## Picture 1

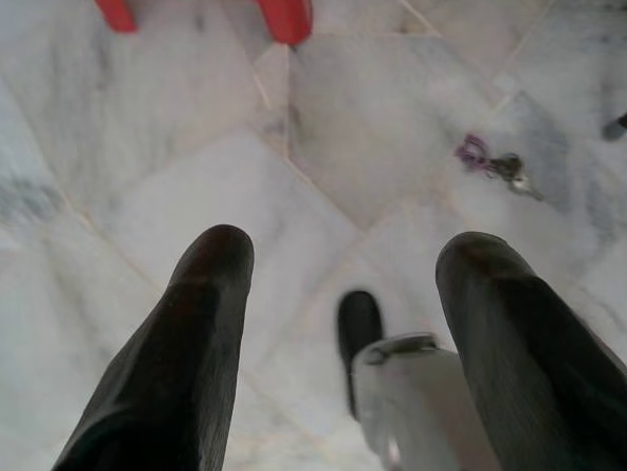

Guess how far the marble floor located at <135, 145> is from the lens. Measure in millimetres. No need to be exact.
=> Approximately 700 millimeters.
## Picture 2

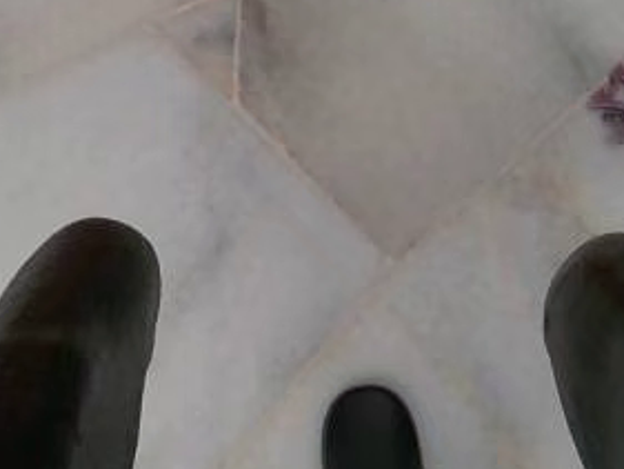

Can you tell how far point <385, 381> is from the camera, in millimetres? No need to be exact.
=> I'd estimate 660 millimeters.
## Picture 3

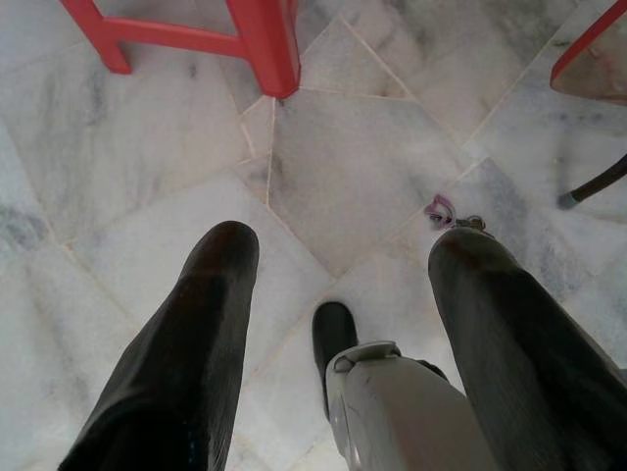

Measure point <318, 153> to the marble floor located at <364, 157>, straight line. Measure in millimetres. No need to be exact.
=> About 77 millimeters apart.
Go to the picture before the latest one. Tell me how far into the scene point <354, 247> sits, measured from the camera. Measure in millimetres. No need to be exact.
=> Somewhere near 670 millimeters.
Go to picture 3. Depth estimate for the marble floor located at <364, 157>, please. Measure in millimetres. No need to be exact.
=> It's roughly 677 millimeters from the lens.
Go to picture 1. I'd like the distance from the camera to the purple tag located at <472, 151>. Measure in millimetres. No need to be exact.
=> Around 663 millimeters.
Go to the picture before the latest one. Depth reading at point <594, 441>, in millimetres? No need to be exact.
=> 93 millimeters, roughly.
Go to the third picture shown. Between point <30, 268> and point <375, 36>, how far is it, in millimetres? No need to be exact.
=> Looks like 716 millimeters.
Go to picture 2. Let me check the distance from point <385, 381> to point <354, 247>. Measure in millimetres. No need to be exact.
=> My estimate is 100 millimeters.
